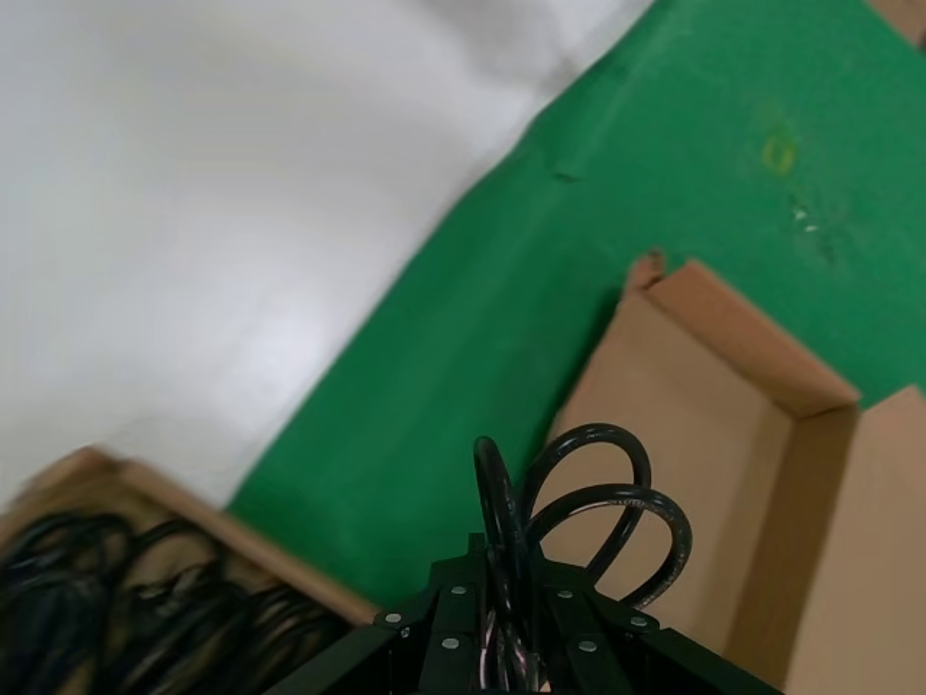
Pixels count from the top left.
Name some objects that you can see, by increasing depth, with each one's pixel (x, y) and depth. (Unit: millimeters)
- open cardboard box: [90, 479], 280 mm
- open cardboard box: [805, 508], 407 mm

